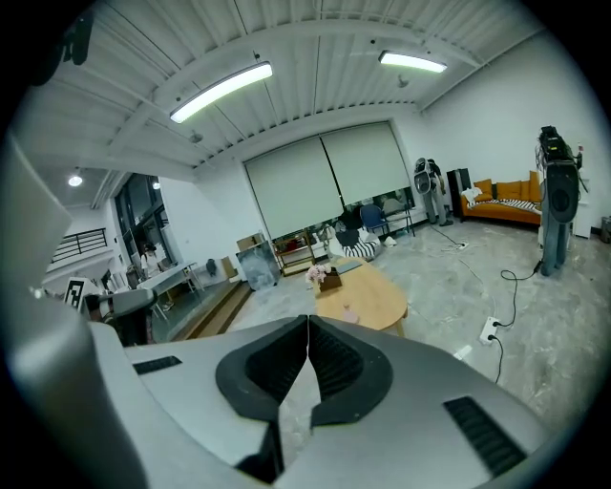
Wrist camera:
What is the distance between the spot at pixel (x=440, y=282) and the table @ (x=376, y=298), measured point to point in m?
1.03 m
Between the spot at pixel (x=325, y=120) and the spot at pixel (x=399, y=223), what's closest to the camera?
the spot at pixel (x=325, y=120)
